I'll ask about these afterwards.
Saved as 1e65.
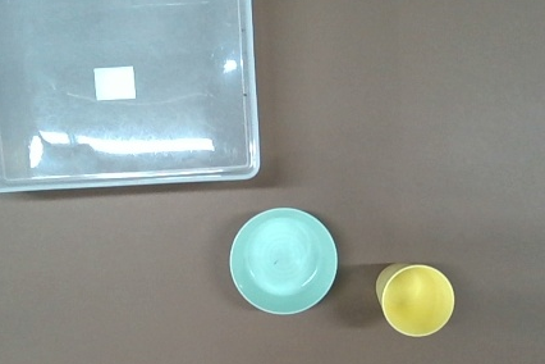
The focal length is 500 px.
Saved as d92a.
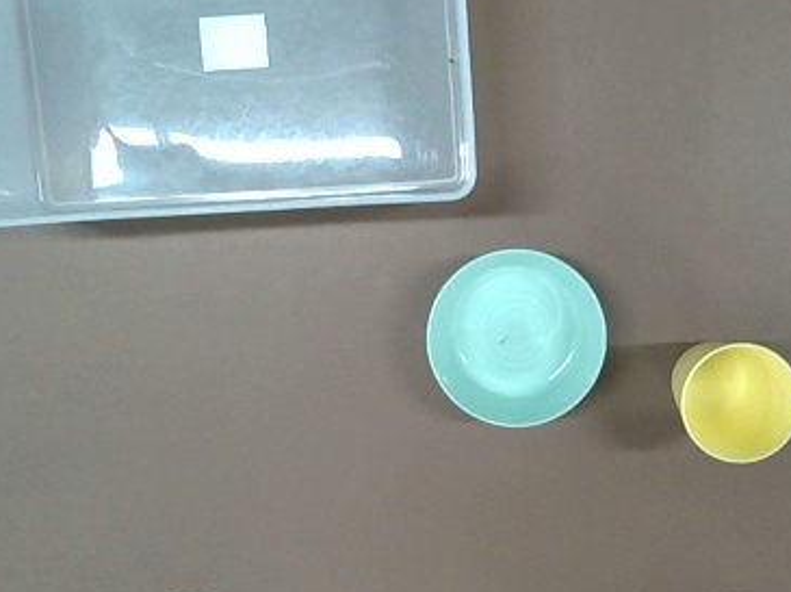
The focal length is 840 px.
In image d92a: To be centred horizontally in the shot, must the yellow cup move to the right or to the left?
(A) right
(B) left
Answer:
B
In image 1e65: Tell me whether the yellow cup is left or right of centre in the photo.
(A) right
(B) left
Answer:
A
